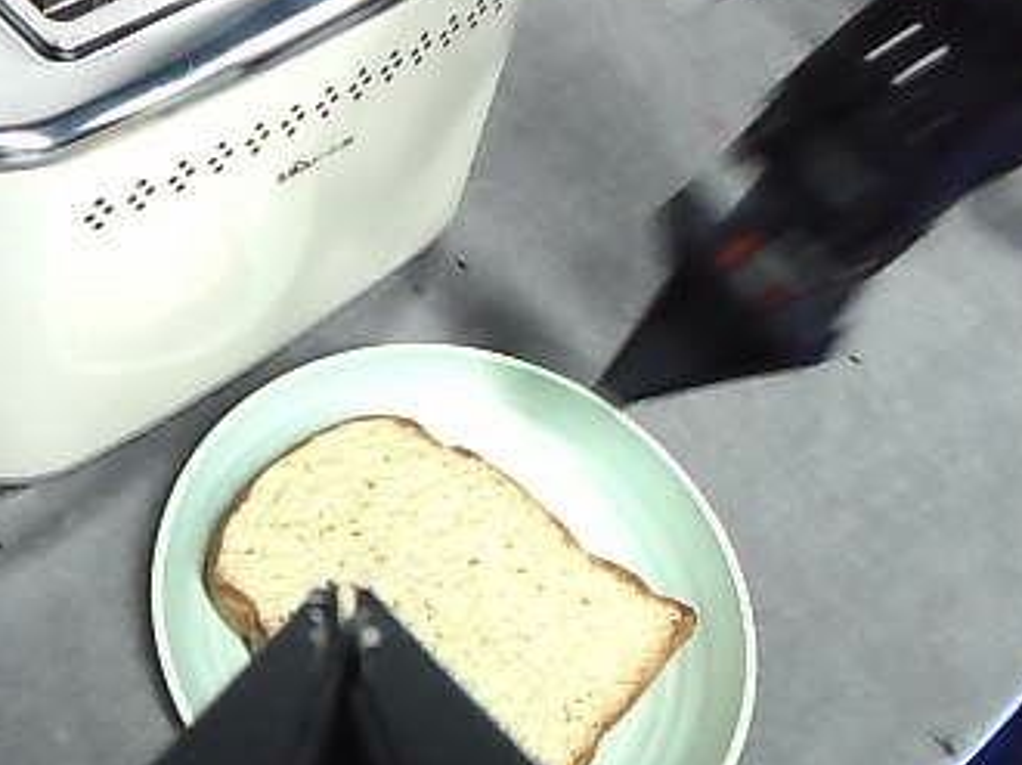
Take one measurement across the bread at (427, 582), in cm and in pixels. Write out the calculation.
Physical size ≈ 14.6 cm
Opposite edges: (250, 489), (640, 693)
Size in pixels = √((640 − 250)² + (693 − 489)²) = 440 px
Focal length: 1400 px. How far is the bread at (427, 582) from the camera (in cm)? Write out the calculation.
Depth = focal length × physical size / size in pixels = 1400 × 14.6 / 440 = 46.5 cm
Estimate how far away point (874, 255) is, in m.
0.38
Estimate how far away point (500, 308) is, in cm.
56.5
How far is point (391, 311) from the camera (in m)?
0.56
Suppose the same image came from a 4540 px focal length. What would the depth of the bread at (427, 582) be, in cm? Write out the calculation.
Depth = focal length × physical size / size in pixels = 4540 × 14.6 / 440 = 150.6 cm
